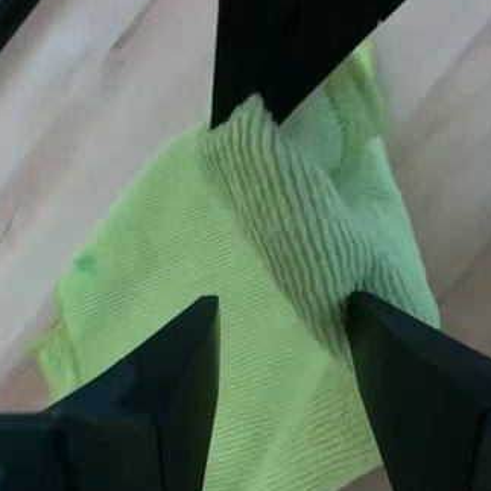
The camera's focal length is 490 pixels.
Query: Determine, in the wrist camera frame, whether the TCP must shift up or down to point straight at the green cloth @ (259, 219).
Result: Nudge it up.
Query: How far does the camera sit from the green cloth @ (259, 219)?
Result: I'd say 9.9 centimeters.
